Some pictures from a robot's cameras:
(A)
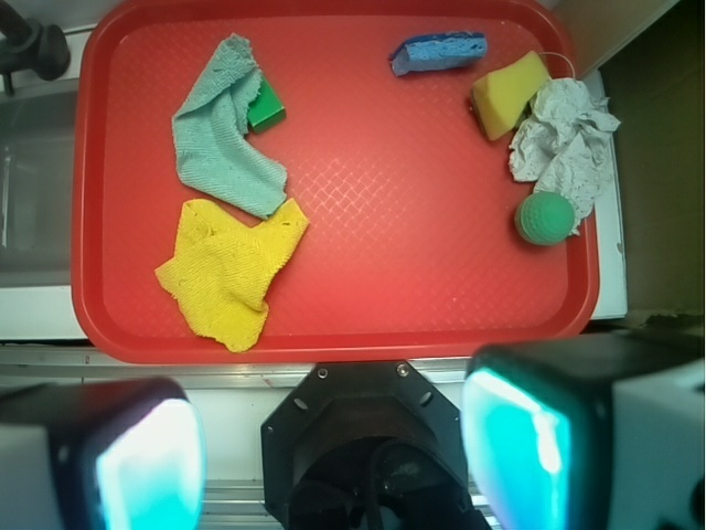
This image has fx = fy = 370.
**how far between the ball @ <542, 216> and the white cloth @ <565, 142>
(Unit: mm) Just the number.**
67

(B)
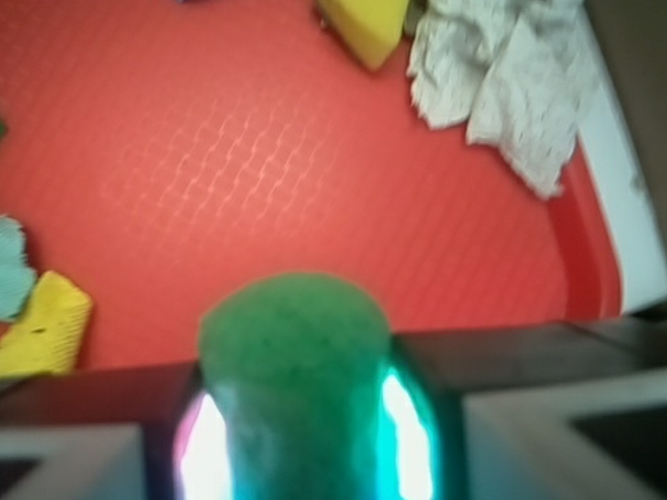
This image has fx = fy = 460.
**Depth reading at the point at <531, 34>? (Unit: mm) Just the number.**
193

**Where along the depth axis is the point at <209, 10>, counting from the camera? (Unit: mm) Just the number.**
205

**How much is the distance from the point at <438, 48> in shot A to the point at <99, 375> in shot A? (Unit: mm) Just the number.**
380

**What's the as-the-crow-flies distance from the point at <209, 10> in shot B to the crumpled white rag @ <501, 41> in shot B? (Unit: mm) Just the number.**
132

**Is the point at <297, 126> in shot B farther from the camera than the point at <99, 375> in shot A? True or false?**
False

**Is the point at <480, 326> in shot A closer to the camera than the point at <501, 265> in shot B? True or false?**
False

